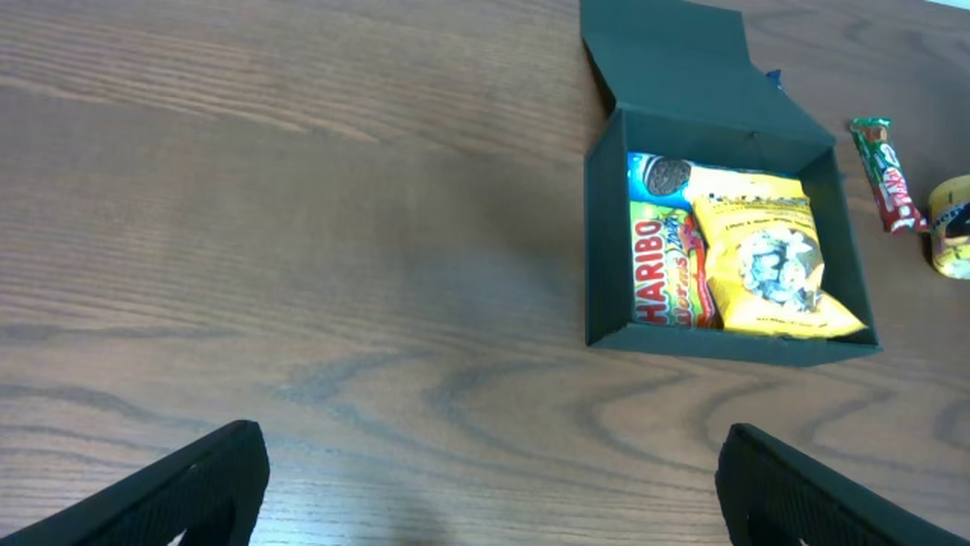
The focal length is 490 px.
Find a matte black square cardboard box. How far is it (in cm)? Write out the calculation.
Pixel: (702, 111)
Opposite edges: (586, 185), (841, 181)
Size in the image = sqrt((841 - 586)^2 + (185 - 181)^2) = 255 px
True size ≈ 21.5 cm
Depth = focal length * true size / size in the image = 490 * 21.5 / 255 = 41.3 cm
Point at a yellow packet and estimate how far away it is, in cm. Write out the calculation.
Pixel: (766, 266)
Opposite edges: (711, 288), (819, 247)
Size in the image = sqrt((819 - 711)^2 + (288 - 247)^2) = 116 px
True size ≈ 9.3 cm
Depth = focal length * true size / size in the image = 490 * 9.3 / 116 = 39.3 cm
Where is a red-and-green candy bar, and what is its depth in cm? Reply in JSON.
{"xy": [901, 214], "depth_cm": 49.0}
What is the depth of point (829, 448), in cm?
40.8
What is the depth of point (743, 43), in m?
0.560
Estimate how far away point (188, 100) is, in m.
0.422
